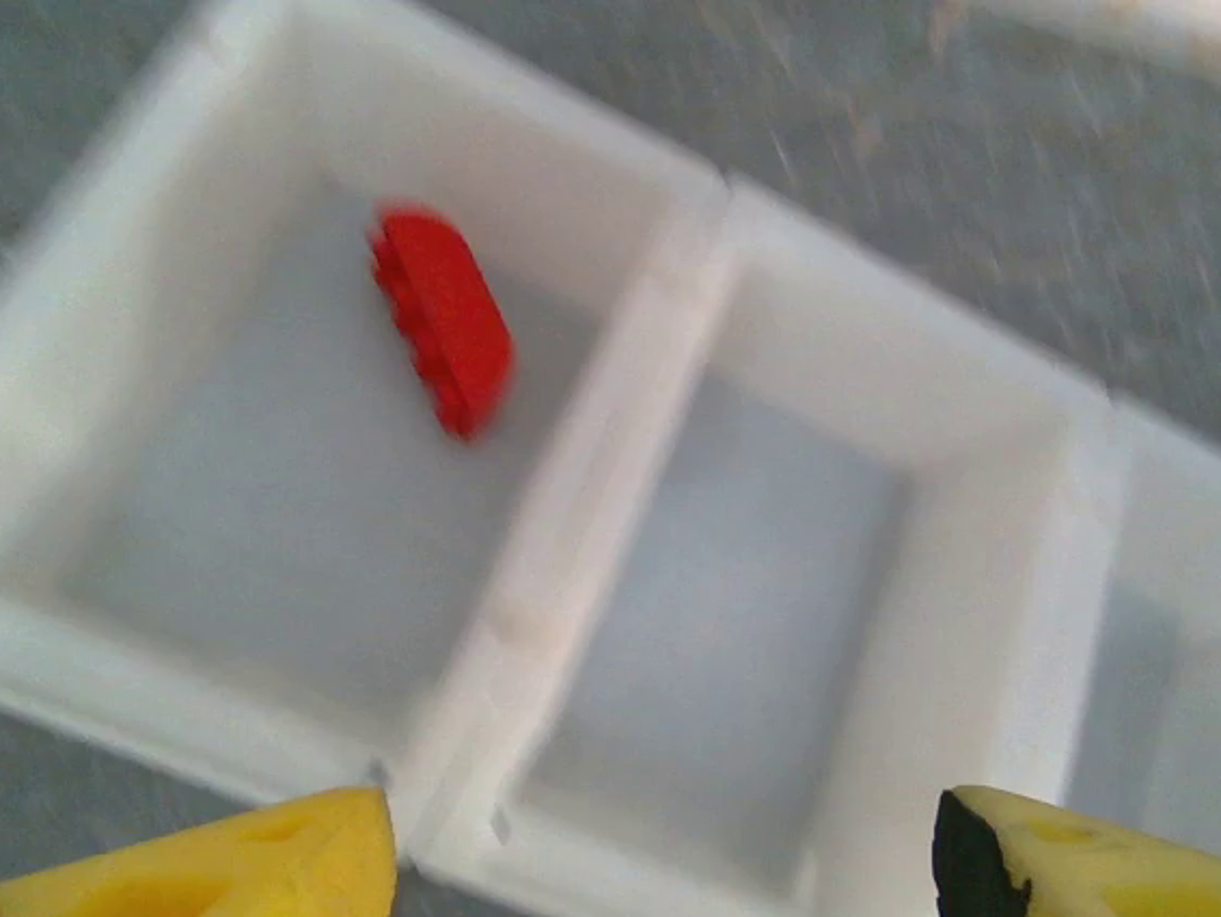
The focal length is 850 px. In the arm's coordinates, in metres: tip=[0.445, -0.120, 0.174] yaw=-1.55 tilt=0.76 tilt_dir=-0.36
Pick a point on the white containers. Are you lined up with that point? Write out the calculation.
White containers: at (613, 484)
Spot straight below the gripper: (518, 784)
Gap right in the picture ≈ 0.016 m
Gap up in the picture ≈ 0.064 m
Picture right, in the arm's axes = (cos(yaw), sin(yaw)) = (cos(-1.55), sin(-1.55)) = (0.021, -1.000)
Picture up, in the arm's axes = (-sin(yaw), cos(yaw)) = (1.000, 0.021)
Move = gap right × picture right + gap up × picture up = 0.016 × (0.021, -1.000) + 0.064 × (1.000, 0.021) = (0.064, -0.015) m
Goal = tip + move = (0.445, -0.120) + (0.064, -0.015) = (0.509, -0.135) m
Distance to move = √(0.064² + (-0.015)²) = 0.066 m
Lined up (within 0.02 m)? 0.066 ≥ 0.02, so no
